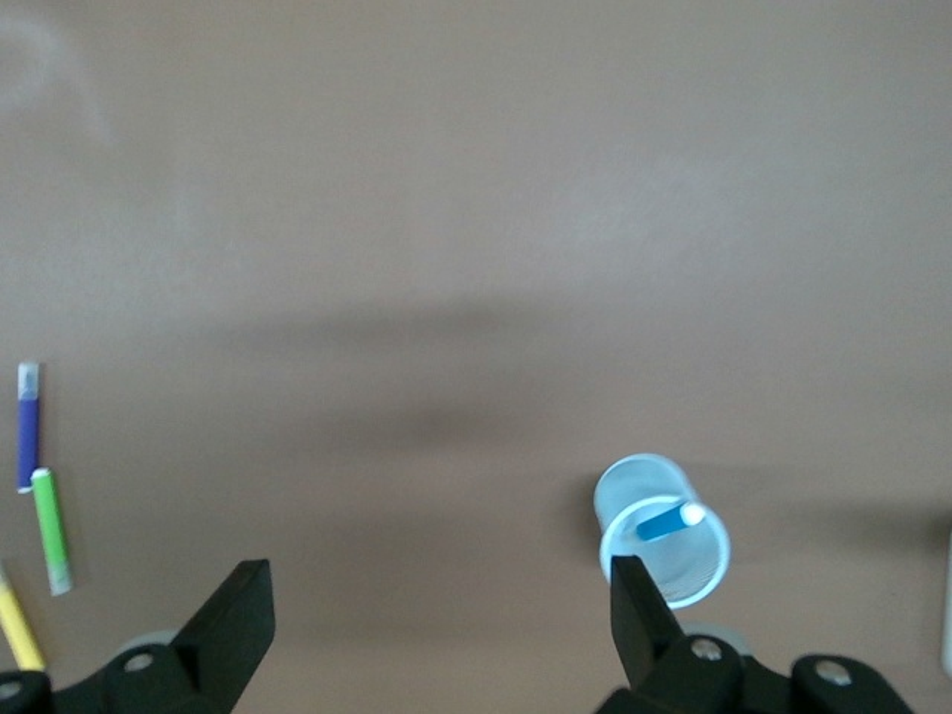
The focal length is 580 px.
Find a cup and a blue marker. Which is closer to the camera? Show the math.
Cup: at (686, 561), depth: about 45.8 cm
Blue marker: at (27, 375), depth: about 56.5 cm
Comparison: 45.8 < 56.5
Closer to the camera: cup
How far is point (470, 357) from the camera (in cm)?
51.2
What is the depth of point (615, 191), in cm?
47.6
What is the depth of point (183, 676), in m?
0.100
